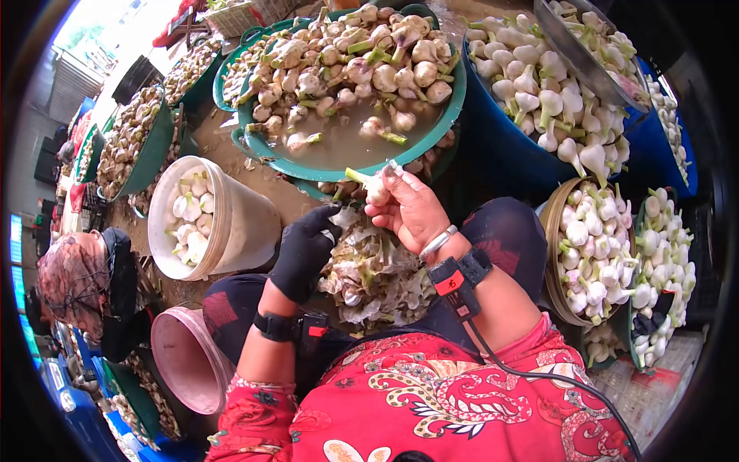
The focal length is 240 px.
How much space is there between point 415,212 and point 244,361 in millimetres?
301

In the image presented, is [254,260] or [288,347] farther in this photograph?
[254,260]

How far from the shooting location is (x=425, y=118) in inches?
17.26

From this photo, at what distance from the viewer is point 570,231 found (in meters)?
0.298

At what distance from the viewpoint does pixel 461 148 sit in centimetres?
64.0

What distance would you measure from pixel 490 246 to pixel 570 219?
8.29 inches

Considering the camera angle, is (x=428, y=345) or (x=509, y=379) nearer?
(x=509, y=379)

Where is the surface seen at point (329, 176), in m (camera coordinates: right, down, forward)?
(-0.071, -0.087, 0.432)

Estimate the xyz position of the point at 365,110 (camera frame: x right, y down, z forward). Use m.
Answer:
(-0.006, -0.246, 0.478)

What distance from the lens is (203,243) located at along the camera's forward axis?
49.3 cm

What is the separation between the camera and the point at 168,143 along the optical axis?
679 millimetres

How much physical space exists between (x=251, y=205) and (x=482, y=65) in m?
0.695

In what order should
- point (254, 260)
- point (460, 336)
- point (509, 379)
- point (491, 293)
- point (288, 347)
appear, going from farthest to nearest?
point (254, 260)
point (460, 336)
point (288, 347)
point (491, 293)
point (509, 379)

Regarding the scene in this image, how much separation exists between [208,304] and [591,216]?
687 millimetres

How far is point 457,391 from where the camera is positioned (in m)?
0.167

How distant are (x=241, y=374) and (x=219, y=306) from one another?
12.4 cm

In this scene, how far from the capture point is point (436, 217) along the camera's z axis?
268mm

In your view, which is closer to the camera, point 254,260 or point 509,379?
point 509,379

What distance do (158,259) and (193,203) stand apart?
194 millimetres

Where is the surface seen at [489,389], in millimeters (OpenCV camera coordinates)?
(111, 153, 155)

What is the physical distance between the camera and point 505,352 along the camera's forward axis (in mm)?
213

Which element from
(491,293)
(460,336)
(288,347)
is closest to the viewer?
(491,293)

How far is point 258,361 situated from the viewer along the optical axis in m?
0.244
